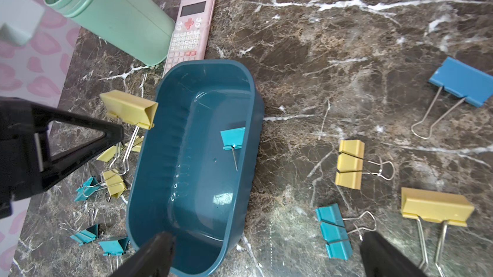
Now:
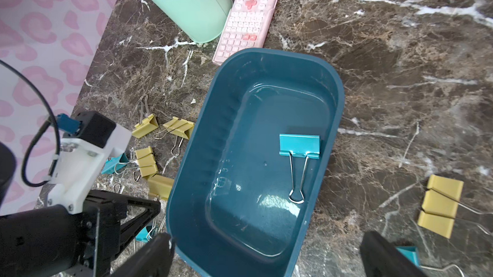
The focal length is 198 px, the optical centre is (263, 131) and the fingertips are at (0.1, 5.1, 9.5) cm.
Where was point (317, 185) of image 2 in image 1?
[244, 167]
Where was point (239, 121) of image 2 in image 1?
[189, 127]
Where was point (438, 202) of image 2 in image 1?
[347, 161]
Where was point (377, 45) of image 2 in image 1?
[292, 41]
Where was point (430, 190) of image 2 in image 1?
[341, 154]
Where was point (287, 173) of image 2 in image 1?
[232, 164]
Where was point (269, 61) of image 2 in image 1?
[201, 71]
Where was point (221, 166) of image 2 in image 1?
[178, 171]
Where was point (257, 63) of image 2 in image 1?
[194, 74]
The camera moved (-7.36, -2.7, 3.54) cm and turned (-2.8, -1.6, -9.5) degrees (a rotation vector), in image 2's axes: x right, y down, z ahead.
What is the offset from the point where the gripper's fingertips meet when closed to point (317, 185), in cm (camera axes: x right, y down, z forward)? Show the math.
Same point in image 1: (244, 167)
Lens distortion: small
With the camera's turn undone = (244, 167) rotated by (2.8, 1.6, 9.5) degrees = (245, 154)
Parallax in x = 245 - 317 = -72 px
Pixels from centre = 245 - 263 = -18 px
Depth = (focal length * move right - pixels from centre * move ahead) / parallax = (198 * (-7.36) - (-18) * 3.54) / (-72) = (-1457.28 - (-63.72)) / (-72) = -1393.56 / (-72) = 19.4 cm
Right of the camera ≈ 5.3 cm
Down from the camera ≈ 4.9 cm
Offset = (right, down, depth) - fingertips = (5.3, 4.9, 19.4) - (0.1, 5.1, 9.5) = (5.2, -0.2, 9.9) cm
If I closed now, would that point be between the fingertips? no
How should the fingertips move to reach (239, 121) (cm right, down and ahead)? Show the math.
Same point in image 1: (189, 127)
Lens distortion: small
With the camera's turn undone = (189, 127) rotated by (2.8, 1.6, 9.5) degrees = (197, 106)
Parallax in x = 197 - 239 = -42 px
Pixels from centre = 197 - 263 = -66 px
Depth = (focal length * move right - pixels from centre * move ahead) / parallax = (198 * (-7.36) - (-66) * 3.54) / (-42) = (-1457.28 - (-233.64)) / (-42) = -1223.64 / (-42) = 29.1 cm
Right of the camera = (x - centre x) * depth / focal length = (239 - 263) * 29.1 / 198 = -3.5 cm
Down from the camera = (y - centre y) * depth / focal length = (121 - 131) * 29.1 / 198 = -1.5 cm
Offset = (right, down, depth) - fingertips = (-3.5, -1.5, 29.1) - (0.1, 5.1, 9.5) = (-3.6, -6.6, 19.6) cm
If I closed now, would that point be between the fingertips? no
